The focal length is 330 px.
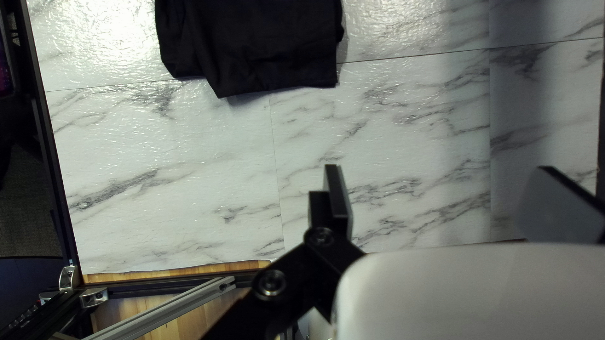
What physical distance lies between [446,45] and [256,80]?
10.28 inches

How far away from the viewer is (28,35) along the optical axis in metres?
0.45

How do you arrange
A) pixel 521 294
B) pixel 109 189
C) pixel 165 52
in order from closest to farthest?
pixel 521 294, pixel 165 52, pixel 109 189

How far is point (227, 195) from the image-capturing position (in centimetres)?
48.1

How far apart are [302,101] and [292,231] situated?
0.19 m

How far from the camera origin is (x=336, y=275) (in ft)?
0.31

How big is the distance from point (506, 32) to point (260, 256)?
0.46 metres

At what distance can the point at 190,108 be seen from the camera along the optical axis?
0.46 m

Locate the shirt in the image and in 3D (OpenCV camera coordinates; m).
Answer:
(265,43), at (-0.036, -0.169, 0.436)

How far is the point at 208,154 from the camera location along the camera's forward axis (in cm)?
47.2

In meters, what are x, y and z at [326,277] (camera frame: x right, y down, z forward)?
(0.010, 0.032, 0.101)

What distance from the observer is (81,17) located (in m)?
0.44

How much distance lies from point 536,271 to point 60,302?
56.1 cm

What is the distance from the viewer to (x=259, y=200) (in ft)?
1.58

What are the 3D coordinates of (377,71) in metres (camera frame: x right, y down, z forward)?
(0.116, -0.138, 0.456)

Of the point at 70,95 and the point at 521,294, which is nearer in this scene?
the point at 521,294

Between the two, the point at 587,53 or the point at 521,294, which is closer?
the point at 521,294

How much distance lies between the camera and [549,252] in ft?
0.26
